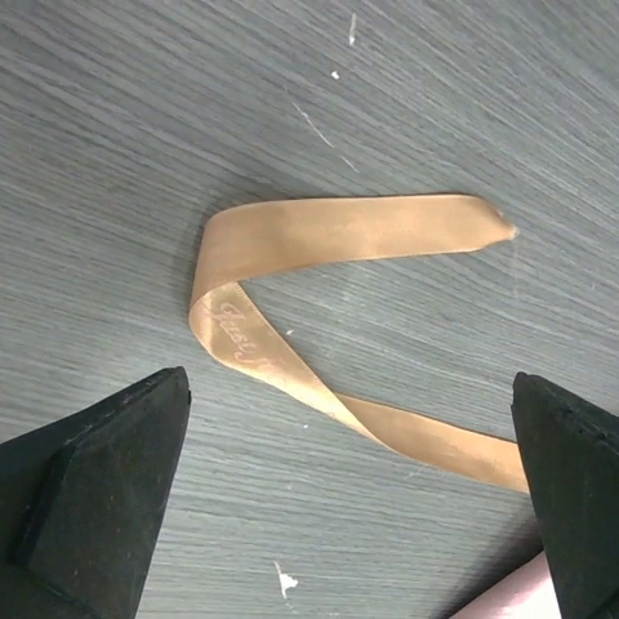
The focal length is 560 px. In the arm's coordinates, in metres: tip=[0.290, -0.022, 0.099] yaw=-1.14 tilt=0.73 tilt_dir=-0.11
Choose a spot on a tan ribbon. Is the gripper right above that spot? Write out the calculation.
Tan ribbon: at (265, 237)
Going straight down, the gripper lands at: (261, 307)
Gap right in the image ~ 0.002 m
Gap up in the image ~ 0.028 m
Image right, in the arm's axes = (cos(yaw), sin(yaw)) = (cos(-1.14), sin(-1.14)) = (0.418, -0.909)
Image up, in the arm's axes = (-sin(yaw), cos(yaw)) = (0.909, 0.418)
Move = gap right * image right + gap up * image up = 0.002 * (0.418, -0.909) + 0.028 * (0.909, 0.418) = (0.026, 0.010) m
Target = tip + move = (0.290, -0.022) + (0.026, 0.010) = (0.316, -0.012) m
Distance to move = sqrt(0.026**2 + 0.010**2) = 0.028 m
Lined up (within 0.02 m)? 0.028 >= 0.02, so no
